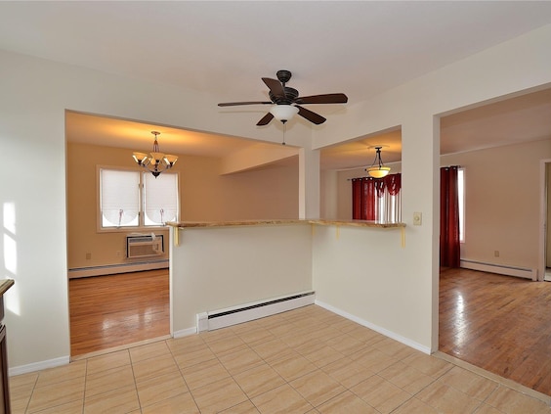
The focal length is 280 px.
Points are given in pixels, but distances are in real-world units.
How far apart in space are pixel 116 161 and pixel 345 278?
4.93 meters

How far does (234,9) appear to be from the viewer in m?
1.72

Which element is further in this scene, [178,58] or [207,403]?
[178,58]

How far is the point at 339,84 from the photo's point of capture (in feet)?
9.09

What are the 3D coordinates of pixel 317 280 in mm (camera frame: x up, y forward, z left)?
(-1006, 3808, -576)

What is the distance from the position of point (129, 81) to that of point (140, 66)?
30cm

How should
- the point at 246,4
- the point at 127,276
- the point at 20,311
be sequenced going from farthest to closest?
the point at 127,276 > the point at 20,311 > the point at 246,4

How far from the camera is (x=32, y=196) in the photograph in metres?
2.30

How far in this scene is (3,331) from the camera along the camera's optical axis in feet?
4.52

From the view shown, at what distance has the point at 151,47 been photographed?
217 cm

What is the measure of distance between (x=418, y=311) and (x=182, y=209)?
16.9 feet

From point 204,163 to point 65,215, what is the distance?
14.0 feet

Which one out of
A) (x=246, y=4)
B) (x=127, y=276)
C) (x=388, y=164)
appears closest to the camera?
(x=246, y=4)

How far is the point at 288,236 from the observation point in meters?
3.67

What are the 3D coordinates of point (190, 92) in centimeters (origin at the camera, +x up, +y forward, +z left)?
(122, 298, 90)

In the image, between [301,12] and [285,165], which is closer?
[301,12]

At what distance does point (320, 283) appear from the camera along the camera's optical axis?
3.74 meters

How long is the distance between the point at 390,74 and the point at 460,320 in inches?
112

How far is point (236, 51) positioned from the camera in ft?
7.18

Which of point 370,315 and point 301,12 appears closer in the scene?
point 301,12

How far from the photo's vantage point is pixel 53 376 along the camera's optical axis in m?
2.22

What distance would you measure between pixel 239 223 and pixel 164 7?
2.01 m

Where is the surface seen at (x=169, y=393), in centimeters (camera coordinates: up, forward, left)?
(-134, 201, 76)
